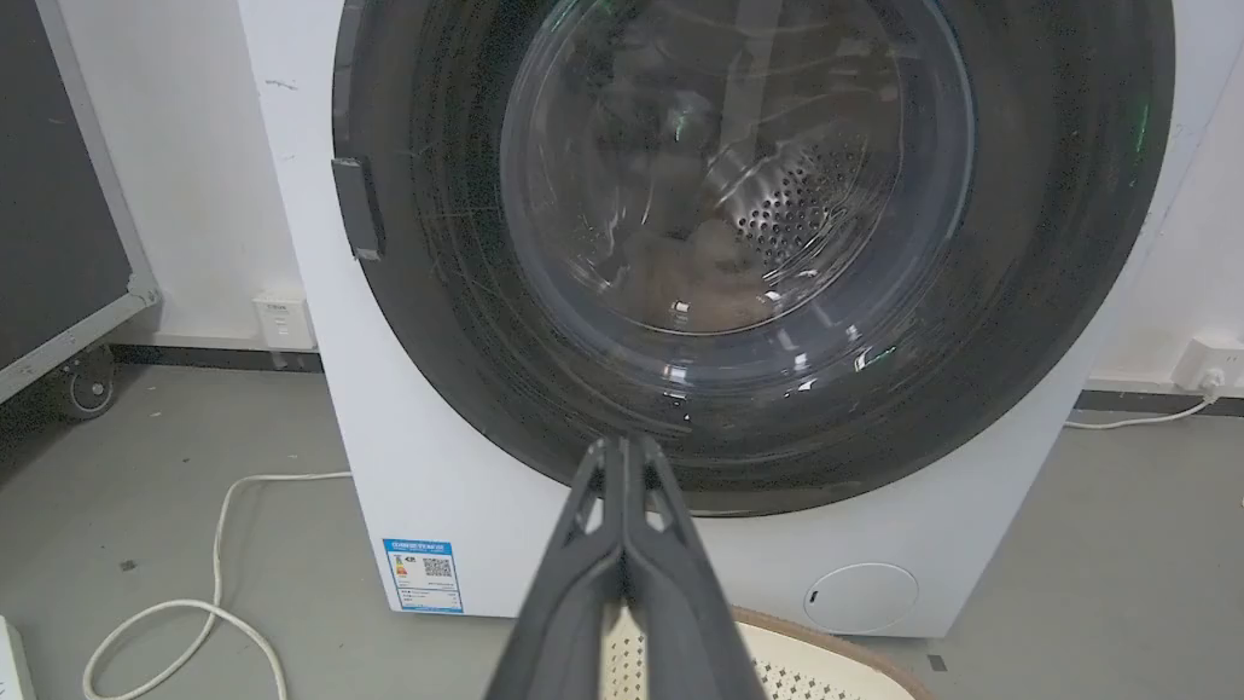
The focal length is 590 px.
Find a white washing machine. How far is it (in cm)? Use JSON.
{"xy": [739, 225], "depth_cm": 44.4}
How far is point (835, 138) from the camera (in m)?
0.40
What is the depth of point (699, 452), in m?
0.46
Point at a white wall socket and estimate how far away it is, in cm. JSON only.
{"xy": [1211, 356], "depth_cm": 99.3}
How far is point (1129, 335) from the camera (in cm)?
100.6
